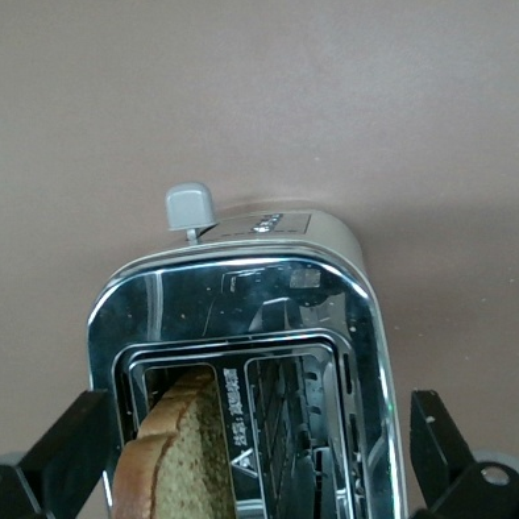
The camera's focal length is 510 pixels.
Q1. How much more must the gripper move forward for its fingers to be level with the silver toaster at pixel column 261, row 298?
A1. 8.0 cm

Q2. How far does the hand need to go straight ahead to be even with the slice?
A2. 6.3 cm

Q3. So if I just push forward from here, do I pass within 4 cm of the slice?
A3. no

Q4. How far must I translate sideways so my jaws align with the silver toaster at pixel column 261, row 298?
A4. left by 0.5 cm

